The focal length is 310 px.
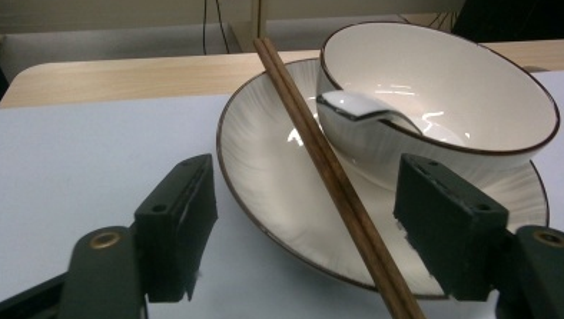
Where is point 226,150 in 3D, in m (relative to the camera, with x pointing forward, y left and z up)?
(0.167, 0.030, 0.005)

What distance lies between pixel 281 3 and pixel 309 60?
117.5cm

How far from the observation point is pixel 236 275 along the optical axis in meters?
0.15

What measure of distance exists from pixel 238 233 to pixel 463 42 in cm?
17.6

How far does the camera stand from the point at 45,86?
26.7 cm

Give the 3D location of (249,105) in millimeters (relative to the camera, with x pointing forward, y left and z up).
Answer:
(204, 21, 36)

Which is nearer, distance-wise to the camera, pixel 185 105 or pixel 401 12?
pixel 185 105

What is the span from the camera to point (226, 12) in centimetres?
121.5

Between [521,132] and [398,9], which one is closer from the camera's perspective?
[521,132]

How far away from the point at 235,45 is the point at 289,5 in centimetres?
28.1

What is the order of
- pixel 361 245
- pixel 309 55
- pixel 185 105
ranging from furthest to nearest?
1. pixel 309 55
2. pixel 185 105
3. pixel 361 245

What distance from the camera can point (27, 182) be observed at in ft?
0.57

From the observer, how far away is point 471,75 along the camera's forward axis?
0.19 m

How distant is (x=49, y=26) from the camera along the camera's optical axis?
105.8 centimetres

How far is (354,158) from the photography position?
0.15 m

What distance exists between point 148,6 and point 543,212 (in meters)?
1.27

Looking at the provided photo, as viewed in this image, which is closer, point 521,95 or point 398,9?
point 521,95

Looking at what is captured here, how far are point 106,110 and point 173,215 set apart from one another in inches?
7.43

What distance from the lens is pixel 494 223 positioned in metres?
0.06

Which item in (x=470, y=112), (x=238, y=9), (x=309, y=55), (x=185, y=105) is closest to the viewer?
(x=470, y=112)

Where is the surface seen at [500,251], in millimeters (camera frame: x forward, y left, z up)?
(64, -44, -19)

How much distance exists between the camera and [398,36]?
193mm

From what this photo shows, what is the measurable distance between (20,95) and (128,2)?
1010 millimetres
